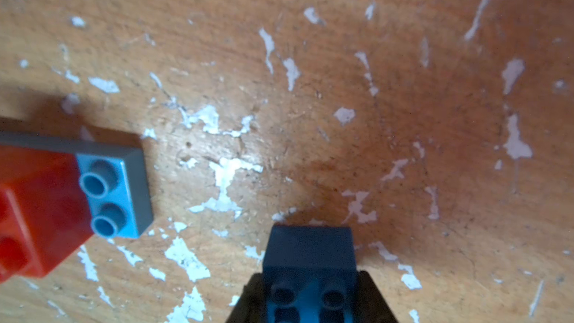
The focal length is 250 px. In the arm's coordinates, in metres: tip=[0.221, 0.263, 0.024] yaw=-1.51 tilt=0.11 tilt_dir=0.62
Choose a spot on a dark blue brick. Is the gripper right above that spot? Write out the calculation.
Dark blue brick: pixel (310, 254)
Where the gripper would land: (311, 285)
Error right in the image: about 0.000 m
Error up in the image: about 0.017 m
Image right, in the arm's axes = (cos(yaw), sin(yaw)) = (cos(-1.51), sin(-1.51)) = (0.061, -0.998)
Image up, in the arm's axes = (-sin(yaw), cos(yaw)) = (0.998, 0.061)
Move = error right * image right + error up * image up = 0.000 * (0.061, -0.998) + 0.017 * (0.998, 0.061) = (0.017, 0.001) m
Target = tip + move = (0.221, 0.263) + (0.017, 0.001) = (0.238, 0.264) m
Distance to move = sqrt(0.017^2 + 0.001^2) = 0.017 m
Lined up (within 0.02 m)? 0.017 < 0.02, so yes
